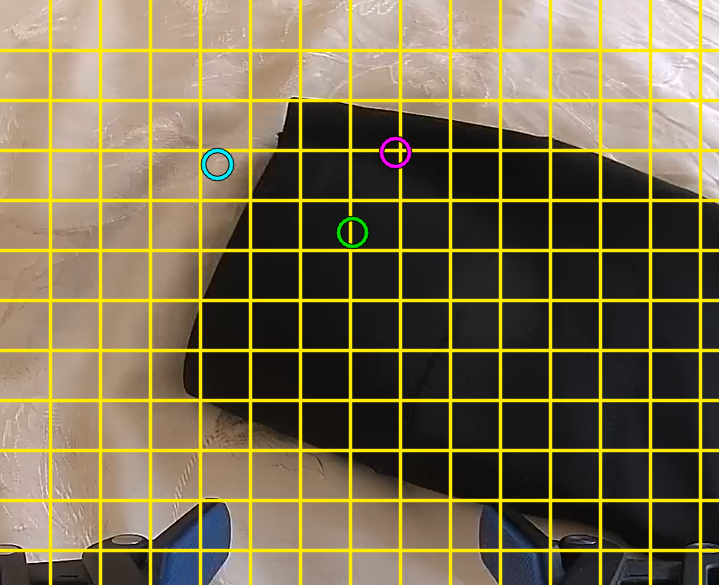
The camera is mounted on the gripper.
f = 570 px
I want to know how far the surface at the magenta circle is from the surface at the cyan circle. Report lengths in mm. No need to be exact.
78 millimetres

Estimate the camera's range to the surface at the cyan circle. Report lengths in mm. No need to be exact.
242 millimetres

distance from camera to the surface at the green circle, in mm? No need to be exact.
218 millimetres

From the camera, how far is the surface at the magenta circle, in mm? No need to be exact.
239 millimetres

